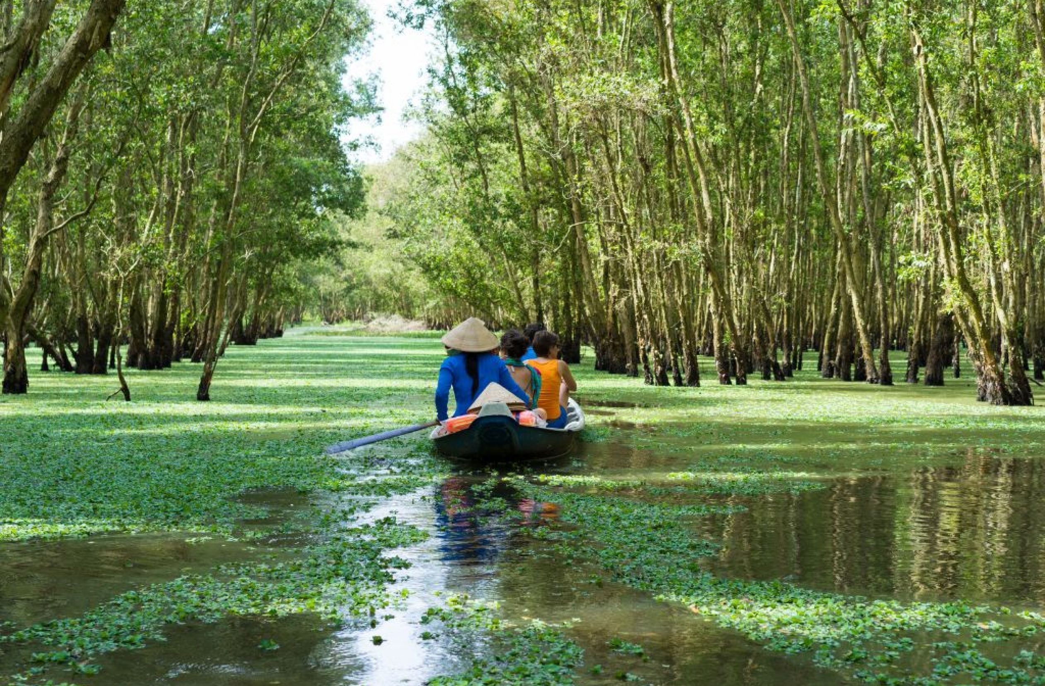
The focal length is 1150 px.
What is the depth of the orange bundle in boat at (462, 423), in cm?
1254.7
